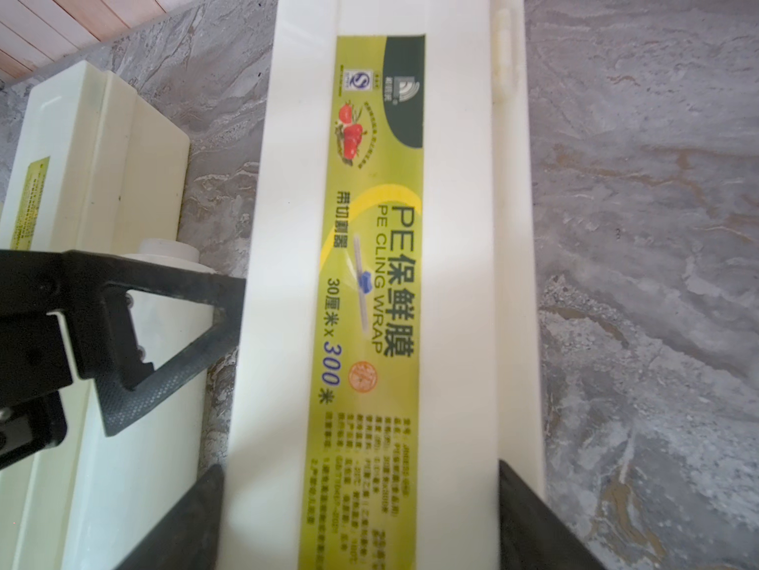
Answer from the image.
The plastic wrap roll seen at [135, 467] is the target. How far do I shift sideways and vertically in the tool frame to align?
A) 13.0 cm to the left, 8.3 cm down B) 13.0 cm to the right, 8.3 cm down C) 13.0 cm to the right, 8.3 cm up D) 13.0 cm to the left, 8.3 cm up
A)
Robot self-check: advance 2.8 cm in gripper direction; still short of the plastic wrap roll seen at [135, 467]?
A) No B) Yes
B)
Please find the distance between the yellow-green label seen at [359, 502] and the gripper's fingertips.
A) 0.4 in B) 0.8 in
A)
